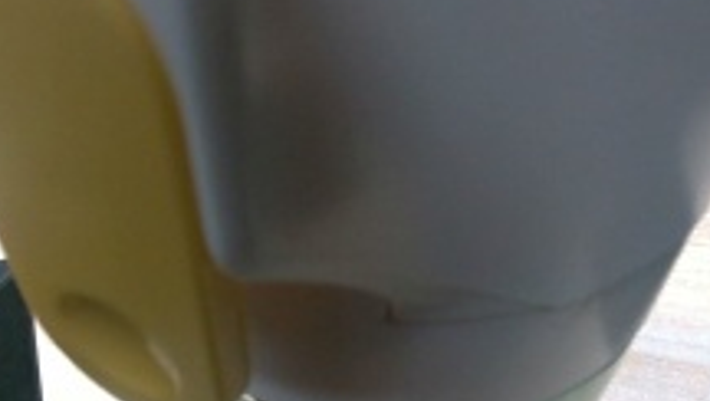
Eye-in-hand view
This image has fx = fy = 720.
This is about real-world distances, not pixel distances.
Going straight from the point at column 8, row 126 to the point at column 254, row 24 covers 0.014 metres.
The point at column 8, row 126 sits 0.034 metres from the camera.
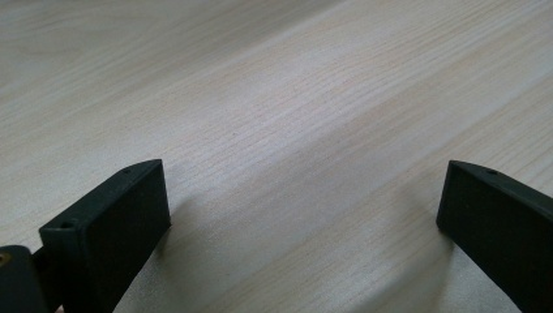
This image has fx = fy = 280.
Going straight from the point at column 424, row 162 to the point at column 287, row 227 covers 0.061 metres.
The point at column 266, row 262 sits 0.096 metres from the camera.
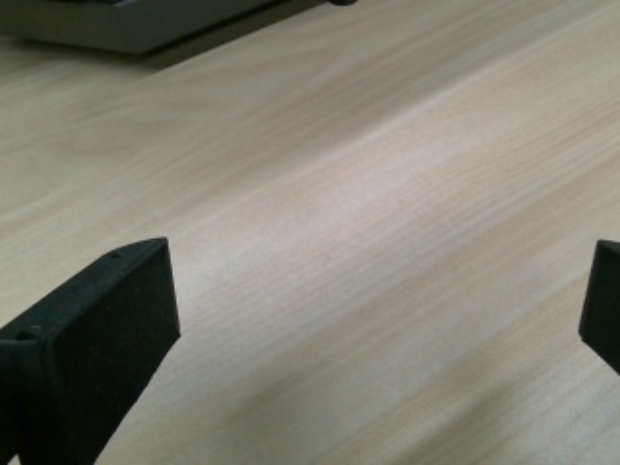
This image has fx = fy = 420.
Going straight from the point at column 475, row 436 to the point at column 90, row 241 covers 0.137 metres.
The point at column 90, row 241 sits 0.150 metres from the camera.
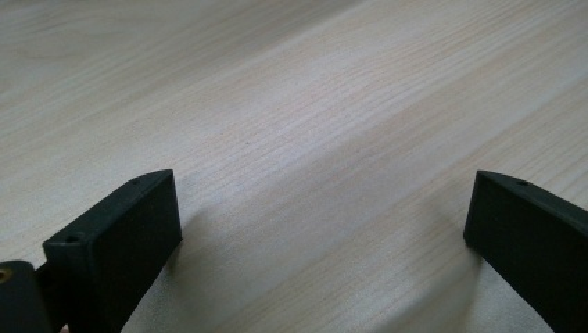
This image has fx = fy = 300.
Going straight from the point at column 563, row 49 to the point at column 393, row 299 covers 0.146 metres.
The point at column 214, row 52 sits 0.141 metres from the camera.
